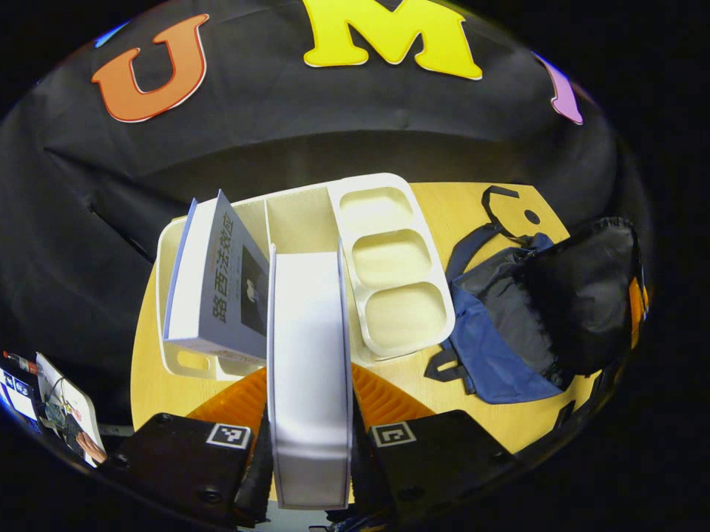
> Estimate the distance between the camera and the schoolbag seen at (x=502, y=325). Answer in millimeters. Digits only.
341
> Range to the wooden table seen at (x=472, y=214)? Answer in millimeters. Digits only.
513
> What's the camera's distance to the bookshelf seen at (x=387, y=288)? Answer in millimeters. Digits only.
241
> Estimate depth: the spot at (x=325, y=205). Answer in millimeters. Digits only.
304
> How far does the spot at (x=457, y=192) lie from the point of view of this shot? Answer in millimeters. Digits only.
549
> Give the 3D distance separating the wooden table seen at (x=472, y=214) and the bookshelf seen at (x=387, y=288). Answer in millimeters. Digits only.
411
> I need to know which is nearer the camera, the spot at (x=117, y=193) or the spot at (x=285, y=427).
spot at (x=285, y=427)
